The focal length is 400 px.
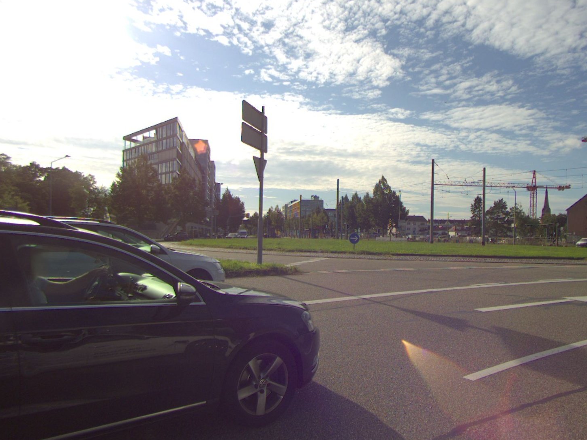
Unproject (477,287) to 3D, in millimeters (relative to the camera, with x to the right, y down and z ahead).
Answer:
(4589, 1622, 9844)

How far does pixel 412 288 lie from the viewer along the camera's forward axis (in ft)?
31.4

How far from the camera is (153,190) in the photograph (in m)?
60.6

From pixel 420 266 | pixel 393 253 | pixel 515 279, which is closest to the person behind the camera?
pixel 515 279

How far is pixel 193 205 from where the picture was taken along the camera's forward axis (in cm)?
6867

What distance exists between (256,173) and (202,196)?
59733 millimetres

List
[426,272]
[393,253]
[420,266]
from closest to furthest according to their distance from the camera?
[426,272] < [420,266] < [393,253]

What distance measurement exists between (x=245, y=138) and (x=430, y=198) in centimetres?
3315

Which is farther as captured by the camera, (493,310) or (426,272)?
(426,272)

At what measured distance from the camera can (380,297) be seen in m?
8.35

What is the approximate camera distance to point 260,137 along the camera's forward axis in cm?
1303

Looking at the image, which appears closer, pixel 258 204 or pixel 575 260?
pixel 258 204

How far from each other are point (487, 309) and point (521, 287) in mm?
3352

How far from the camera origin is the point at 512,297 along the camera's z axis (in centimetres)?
820

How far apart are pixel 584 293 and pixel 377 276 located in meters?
5.02

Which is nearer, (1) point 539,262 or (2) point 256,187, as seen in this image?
(2) point 256,187

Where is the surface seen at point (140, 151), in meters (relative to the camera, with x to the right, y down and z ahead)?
(-24.47, -10.48, 64.31)

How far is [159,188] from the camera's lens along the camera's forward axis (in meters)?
62.3

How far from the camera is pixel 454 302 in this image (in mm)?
7913

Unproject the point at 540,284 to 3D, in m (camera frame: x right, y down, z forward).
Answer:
(6.65, 1.66, 10.57)

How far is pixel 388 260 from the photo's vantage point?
657 inches

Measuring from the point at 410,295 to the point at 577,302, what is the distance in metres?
3.40

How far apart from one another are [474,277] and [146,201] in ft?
188
